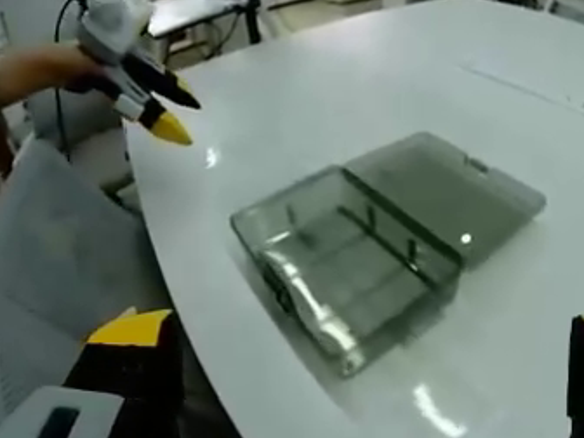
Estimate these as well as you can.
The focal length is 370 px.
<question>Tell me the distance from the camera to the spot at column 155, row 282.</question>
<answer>14.6in</answer>
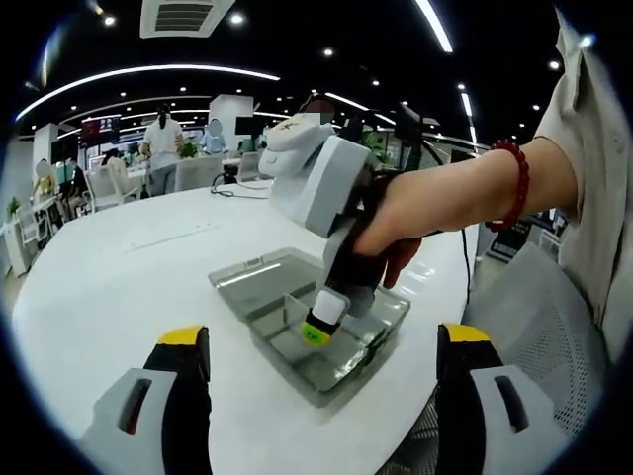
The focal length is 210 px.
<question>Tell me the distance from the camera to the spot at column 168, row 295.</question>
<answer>9.9in</answer>
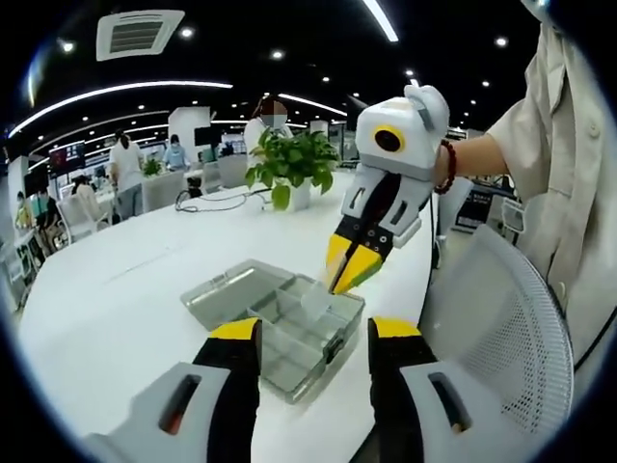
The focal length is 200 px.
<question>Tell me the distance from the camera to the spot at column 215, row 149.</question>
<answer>134.6in</answer>
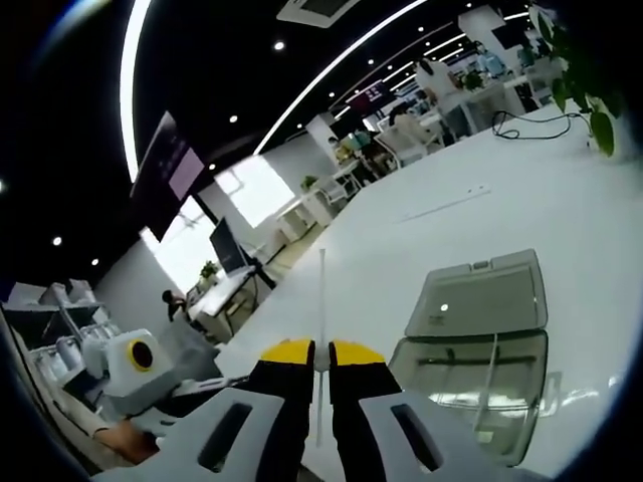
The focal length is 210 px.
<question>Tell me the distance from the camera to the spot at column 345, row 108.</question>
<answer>199.3in</answer>
